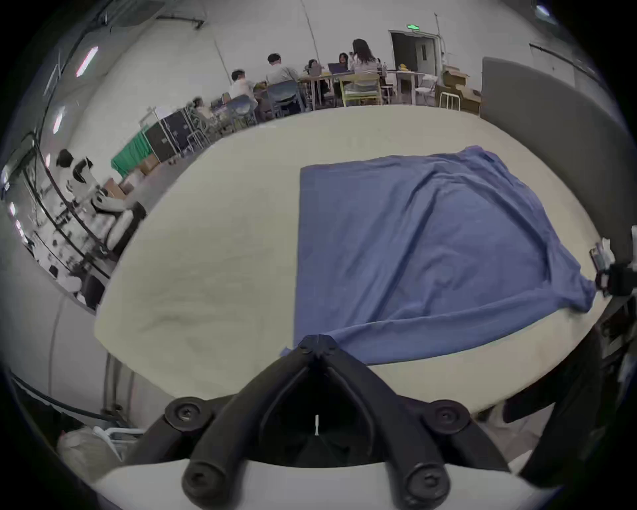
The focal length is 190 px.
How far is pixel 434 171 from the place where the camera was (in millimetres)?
386

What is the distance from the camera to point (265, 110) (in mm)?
2695

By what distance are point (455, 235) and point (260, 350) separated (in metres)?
0.362

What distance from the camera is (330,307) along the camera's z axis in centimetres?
25.1

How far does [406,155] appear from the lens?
0.463 meters

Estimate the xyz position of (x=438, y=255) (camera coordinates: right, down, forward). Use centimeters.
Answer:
(18.7, -0.1, 25.8)

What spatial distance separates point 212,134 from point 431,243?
4.293 m

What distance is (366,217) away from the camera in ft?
1.100

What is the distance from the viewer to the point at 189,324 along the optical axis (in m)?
0.270

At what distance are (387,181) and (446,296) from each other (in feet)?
0.931

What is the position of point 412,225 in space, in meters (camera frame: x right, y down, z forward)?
(0.163, -0.053, 0.300)

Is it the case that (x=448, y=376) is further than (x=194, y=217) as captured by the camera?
No

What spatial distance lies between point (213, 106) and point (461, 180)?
15.110 feet

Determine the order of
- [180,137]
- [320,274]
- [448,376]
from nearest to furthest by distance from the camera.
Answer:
1. [448,376]
2. [320,274]
3. [180,137]

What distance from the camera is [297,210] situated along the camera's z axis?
15.27 inches

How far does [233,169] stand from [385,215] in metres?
0.601

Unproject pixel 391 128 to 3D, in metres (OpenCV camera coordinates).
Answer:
(0.299, -0.521, 0.621)

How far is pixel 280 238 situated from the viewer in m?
0.349

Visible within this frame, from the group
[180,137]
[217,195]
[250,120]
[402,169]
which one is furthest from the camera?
[180,137]

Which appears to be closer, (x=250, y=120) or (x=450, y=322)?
(x=450, y=322)

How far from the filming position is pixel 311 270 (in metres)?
0.293

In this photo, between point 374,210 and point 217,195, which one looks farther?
point 217,195

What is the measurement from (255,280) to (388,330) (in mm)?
221
